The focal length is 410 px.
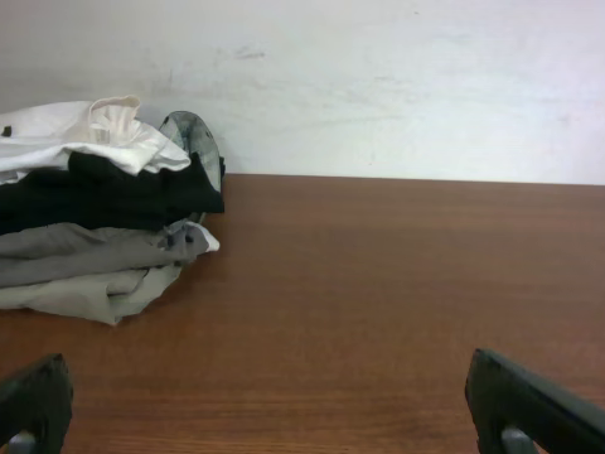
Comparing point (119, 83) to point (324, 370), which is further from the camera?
point (119, 83)

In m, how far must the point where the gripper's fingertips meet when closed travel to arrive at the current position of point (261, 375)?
0.23

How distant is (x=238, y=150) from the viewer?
61.4cm

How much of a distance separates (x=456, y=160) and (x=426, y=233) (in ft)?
0.62

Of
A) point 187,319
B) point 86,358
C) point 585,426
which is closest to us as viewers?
point 585,426

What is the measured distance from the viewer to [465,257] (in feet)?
1.53

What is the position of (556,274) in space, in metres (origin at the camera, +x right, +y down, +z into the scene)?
(0.268, 0.050, 0.451)

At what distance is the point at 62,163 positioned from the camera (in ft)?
1.17

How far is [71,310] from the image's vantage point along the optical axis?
1.078ft

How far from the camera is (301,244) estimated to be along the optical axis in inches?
18.51

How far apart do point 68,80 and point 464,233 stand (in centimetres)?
56.6

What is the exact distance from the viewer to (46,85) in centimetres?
55.0

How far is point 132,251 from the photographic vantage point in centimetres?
32.9

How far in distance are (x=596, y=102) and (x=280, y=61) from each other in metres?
0.45

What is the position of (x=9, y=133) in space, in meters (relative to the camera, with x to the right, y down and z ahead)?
(-0.302, -0.097, 0.398)

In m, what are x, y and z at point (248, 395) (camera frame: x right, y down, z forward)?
(-0.039, 0.121, 0.290)

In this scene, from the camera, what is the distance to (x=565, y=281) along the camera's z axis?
43.8 cm

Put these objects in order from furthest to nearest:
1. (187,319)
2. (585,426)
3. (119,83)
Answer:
(119,83) > (187,319) > (585,426)

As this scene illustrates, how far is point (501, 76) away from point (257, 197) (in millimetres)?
373

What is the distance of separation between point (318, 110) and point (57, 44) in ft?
1.20

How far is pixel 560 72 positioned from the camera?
1.903ft

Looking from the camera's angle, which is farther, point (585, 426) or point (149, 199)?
point (149, 199)

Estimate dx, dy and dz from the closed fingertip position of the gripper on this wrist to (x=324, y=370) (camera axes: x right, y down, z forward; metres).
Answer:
(0.024, 0.076, 0.221)

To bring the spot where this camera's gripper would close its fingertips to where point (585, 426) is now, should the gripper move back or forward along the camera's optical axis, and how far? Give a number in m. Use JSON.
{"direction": "back", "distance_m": 0.030}

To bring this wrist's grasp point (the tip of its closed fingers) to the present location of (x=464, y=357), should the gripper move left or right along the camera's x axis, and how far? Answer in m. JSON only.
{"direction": "right", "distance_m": 0.138}

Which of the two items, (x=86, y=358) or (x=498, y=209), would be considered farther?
(x=498, y=209)

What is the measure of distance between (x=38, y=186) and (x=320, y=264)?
10.99 inches
